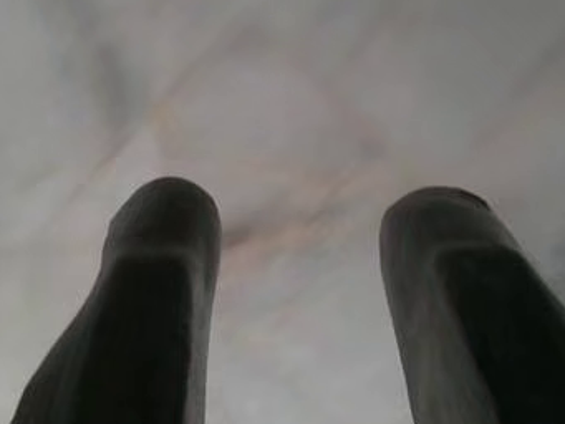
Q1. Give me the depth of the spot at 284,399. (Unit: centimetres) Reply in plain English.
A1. The camera is 65.5 centimeters from the spot at 284,399.

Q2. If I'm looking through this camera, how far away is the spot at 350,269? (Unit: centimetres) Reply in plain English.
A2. 64.1 centimeters or so.

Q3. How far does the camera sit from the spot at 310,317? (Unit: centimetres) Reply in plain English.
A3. Roughly 64.9 centimeters.

